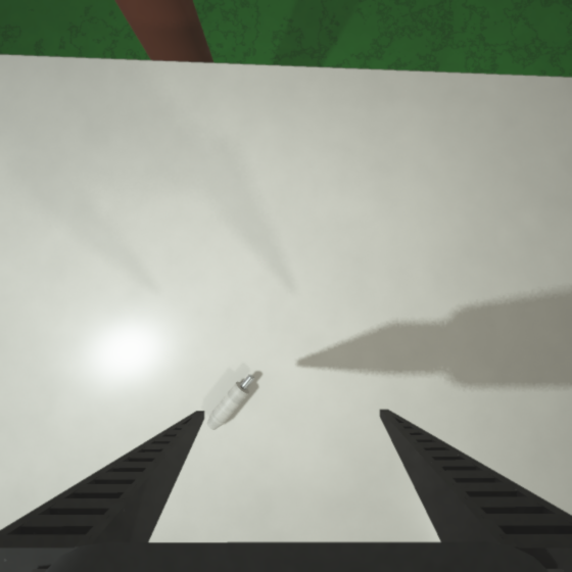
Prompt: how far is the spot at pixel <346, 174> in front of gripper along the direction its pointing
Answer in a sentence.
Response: The spot at pixel <346, 174> lies ahead of the gripper tips, along the gripper axis, by 3.0 inches.

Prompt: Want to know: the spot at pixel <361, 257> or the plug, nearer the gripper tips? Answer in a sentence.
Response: Of the two candidates, the spot at pixel <361, 257> and the plug, the one nearest the TCP is the plug.

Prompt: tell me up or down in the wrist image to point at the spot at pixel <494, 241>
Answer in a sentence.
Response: To be aimed dead at the spot at pixel <494, 241>, I should move in my camera view up.

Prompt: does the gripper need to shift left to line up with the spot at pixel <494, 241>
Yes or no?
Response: no

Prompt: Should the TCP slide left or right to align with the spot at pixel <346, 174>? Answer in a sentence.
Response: The side of the gripper that the spot at pixel <346, 174> is on is the right.

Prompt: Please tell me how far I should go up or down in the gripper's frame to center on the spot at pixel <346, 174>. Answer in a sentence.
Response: The gripper-frame vertical offset from the gripper line to the spot at pixel <346, 174> comes out to 5.9 inches up.

